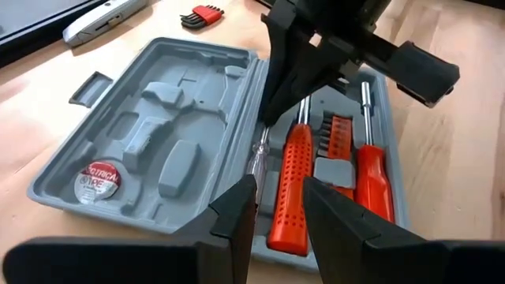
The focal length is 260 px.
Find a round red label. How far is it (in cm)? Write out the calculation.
Position in the image: (97, 184)
Edge pixels: (74, 188), (118, 174)
Size in the image = sqrt((118 - 74)^2 + (188 - 174)^2) = 46 px
Actual size: about 3.3 cm
Depth = focal length * actual size / size in the image = 260 * 3.3 / 46 = 18.7 cm
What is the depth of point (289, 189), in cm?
18.3
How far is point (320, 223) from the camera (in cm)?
8.4
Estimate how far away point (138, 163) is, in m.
0.20
